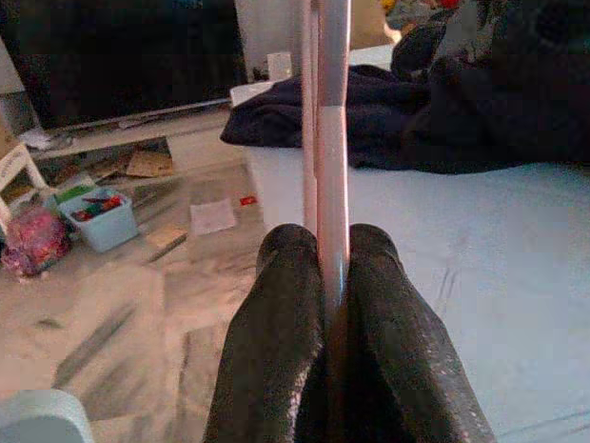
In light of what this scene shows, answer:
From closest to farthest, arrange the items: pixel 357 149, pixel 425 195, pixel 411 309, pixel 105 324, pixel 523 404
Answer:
pixel 411 309, pixel 523 404, pixel 425 195, pixel 357 149, pixel 105 324

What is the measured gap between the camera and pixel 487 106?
0.898 ft

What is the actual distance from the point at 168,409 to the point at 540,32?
40.41 inches

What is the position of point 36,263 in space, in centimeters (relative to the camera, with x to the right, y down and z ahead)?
(-98.1, 15.9, 147.6)

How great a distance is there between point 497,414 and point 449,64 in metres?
0.245

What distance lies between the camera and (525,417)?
0.134 metres

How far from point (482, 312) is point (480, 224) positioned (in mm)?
77

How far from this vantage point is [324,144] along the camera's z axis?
0.273 feet

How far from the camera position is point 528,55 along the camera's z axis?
255 mm

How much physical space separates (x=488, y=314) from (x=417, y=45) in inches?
13.50

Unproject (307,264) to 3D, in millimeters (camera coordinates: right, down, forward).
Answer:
(2, 8, 73)

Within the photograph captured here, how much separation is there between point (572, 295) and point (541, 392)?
2.45 inches

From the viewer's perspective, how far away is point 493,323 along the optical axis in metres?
0.171

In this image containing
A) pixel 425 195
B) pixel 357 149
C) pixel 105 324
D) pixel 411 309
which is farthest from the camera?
pixel 105 324

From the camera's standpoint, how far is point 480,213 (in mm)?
244

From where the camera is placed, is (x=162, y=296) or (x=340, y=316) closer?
(x=340, y=316)

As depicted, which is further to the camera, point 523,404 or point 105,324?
point 105,324

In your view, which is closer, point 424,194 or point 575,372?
point 575,372

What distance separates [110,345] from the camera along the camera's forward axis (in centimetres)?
115.3

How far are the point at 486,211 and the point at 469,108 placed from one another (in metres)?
0.083

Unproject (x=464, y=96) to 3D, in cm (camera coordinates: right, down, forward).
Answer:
(12.2, -9.0, 27.8)

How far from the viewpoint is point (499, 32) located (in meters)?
0.272

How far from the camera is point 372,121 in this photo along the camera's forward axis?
0.341m
